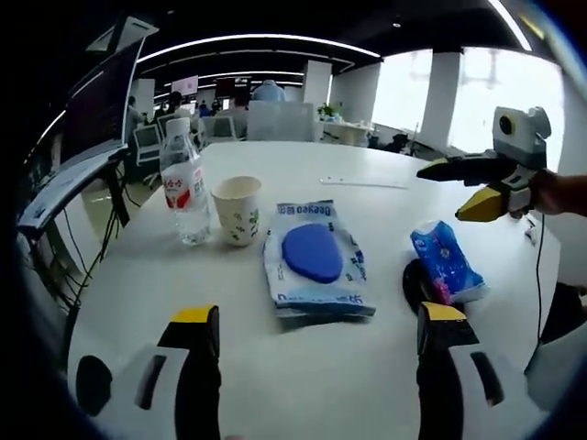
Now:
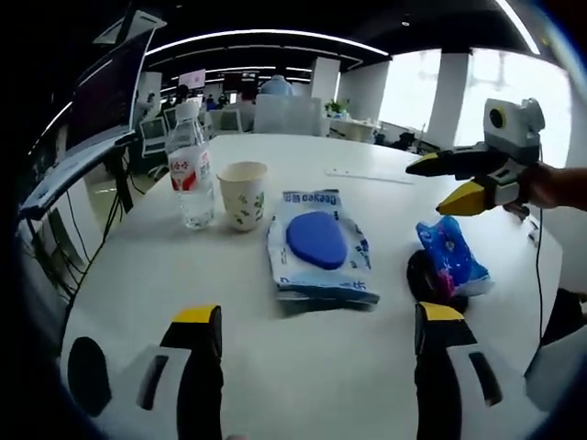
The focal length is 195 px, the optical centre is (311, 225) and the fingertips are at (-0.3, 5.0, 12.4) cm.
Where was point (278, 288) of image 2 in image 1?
[275, 306]
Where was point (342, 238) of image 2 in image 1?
[337, 250]
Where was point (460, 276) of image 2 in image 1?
[456, 284]
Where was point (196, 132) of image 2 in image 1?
[188, 148]
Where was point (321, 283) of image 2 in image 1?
[318, 299]
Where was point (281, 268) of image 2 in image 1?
[278, 284]
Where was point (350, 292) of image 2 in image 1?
[347, 307]
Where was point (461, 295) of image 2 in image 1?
[458, 302]
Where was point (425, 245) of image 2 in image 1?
[420, 254]
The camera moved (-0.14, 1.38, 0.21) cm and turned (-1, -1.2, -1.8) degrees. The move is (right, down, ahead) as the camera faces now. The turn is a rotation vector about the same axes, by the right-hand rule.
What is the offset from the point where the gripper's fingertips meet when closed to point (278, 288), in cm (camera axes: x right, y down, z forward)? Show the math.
In image 1: (275, 306)
Lens distortion: too large to triangulate
Depth ~ 16.1 cm
Right of the camera ~ -2.9 cm
Down from the camera ~ 5.4 cm
From the fingertips = (right, down, depth) - fingertips = (-2.9, 5.4, 16.1) - (-0.3, 5.0, 12.4) = (-2.6, 0.4, 3.7) cm
Between the fingers? no
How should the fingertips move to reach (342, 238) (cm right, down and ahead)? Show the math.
In image 1: (337, 250)
Lens distortion: small
With the camera's turn undone = (337, 250) rotated by (1, 1.2, 1.8) degrees = (340, 247)
Parallax in y = 247 - 238 = 9 px, too small to triangulate
Depth ~ 26.2 cm
Right of the camera = (x - centre x) * depth / focal length = (342 - 311) * 26.2 / 195 = 4.2 cm
Down from the camera = (y - centre y) * depth / focal length = (238 - 225) * 26.2 / 195 = 1.7 cm
From the fingertips = (right, down, depth) - fingertips = (4.2, 1.7, 26.2) - (-0.3, 5.0, 12.4) = (4.5, -3.3, 13.8) cm
Between the fingers? no
